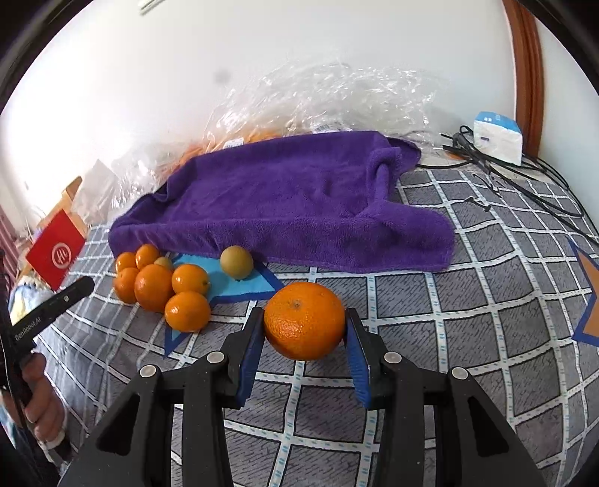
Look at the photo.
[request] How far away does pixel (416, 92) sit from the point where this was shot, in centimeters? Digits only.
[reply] 27.7
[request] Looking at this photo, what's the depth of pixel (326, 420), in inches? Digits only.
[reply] 3.8
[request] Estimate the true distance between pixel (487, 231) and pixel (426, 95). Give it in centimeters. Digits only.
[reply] 28.5
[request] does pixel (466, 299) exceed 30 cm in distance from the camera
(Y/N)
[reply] N
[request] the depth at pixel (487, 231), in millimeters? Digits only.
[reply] 149
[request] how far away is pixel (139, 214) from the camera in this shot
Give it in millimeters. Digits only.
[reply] 268
